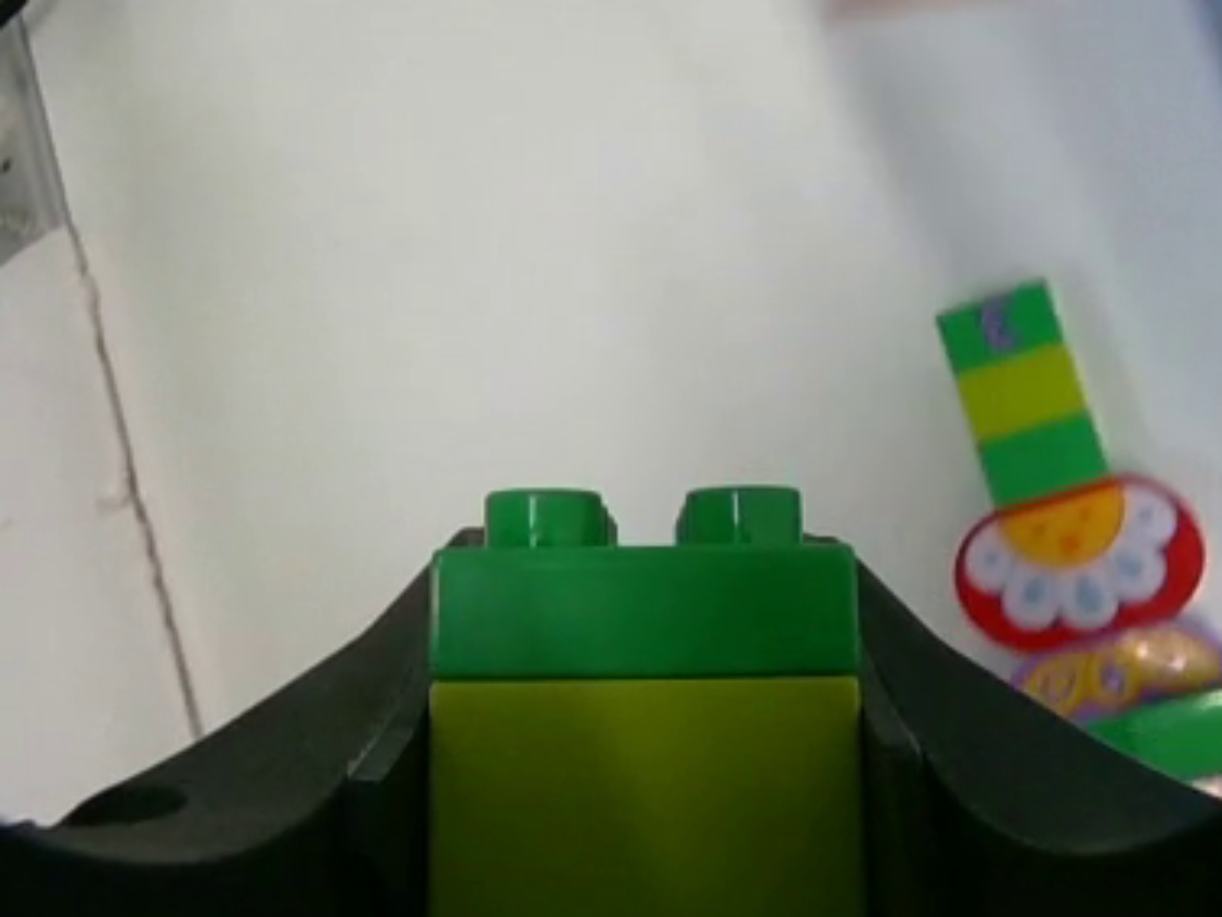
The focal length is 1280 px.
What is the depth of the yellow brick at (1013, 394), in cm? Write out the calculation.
Real size ≈ 3.0 cm
Edge pixels: (967, 409), (1075, 375)
Size in pixels = √((1075 - 967)² + (409 - 375)²) = 113 px
Distance from the camera = focal length · real size / size in pixels = 1280 · 3.0 / 113 = 34.0 cm
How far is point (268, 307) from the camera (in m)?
0.475
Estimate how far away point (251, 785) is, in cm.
7.9
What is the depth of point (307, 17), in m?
0.503
